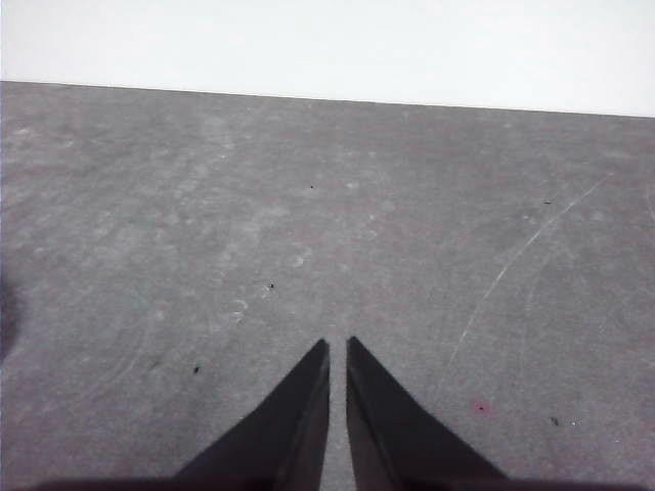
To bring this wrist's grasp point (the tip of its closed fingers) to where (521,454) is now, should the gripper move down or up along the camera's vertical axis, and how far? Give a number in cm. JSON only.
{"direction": "down", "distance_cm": 7.5}

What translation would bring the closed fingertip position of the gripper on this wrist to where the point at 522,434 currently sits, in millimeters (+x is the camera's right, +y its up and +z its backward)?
(95, -69, -116)

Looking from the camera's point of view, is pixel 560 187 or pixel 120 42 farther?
pixel 120 42

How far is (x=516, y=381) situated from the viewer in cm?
26.8

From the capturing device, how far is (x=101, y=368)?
0.265m

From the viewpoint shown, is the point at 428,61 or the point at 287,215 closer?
the point at 287,215

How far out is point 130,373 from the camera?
263mm

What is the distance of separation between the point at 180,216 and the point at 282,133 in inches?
8.87

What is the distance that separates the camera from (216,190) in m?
0.455

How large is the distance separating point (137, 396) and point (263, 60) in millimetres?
568

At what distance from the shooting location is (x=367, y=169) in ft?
1.663

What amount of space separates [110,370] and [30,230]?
192mm

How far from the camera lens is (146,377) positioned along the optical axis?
26.2 cm

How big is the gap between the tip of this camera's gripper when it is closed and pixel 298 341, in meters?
0.170

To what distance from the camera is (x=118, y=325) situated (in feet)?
0.965

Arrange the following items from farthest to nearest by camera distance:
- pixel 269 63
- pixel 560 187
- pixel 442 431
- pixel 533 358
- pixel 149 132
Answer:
pixel 269 63
pixel 149 132
pixel 560 187
pixel 533 358
pixel 442 431

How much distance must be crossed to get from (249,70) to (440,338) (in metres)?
0.557

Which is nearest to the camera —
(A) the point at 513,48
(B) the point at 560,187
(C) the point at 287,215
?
(C) the point at 287,215

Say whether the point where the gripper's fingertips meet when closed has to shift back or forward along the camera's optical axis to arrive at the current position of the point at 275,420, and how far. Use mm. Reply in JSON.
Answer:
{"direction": "back", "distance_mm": 42}

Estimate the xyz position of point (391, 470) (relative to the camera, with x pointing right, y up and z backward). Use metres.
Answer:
(0.008, -0.033, -0.068)

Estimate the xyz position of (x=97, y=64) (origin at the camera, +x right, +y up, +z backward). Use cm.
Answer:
(-37.2, 28.0, -72.4)

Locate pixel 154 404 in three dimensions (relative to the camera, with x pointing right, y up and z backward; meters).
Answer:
(-0.097, -0.086, -0.247)

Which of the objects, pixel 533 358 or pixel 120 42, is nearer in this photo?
pixel 533 358

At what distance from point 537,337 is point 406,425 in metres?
0.250

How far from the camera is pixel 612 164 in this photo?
1.752ft

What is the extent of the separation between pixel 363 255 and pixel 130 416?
199mm

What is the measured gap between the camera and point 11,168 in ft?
1.591
